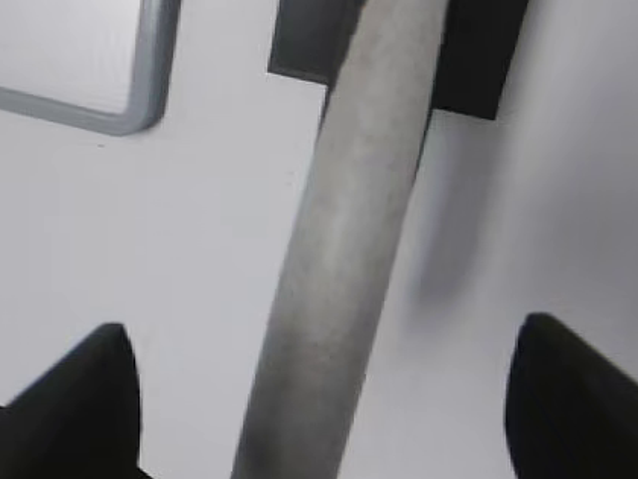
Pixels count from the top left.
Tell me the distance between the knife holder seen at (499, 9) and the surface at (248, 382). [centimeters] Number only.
16.6
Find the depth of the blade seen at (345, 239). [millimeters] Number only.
116
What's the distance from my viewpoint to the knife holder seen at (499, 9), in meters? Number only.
0.232
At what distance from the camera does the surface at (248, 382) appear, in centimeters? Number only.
29.6
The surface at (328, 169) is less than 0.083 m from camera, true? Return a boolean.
false
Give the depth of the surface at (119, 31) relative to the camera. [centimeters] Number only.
24.6
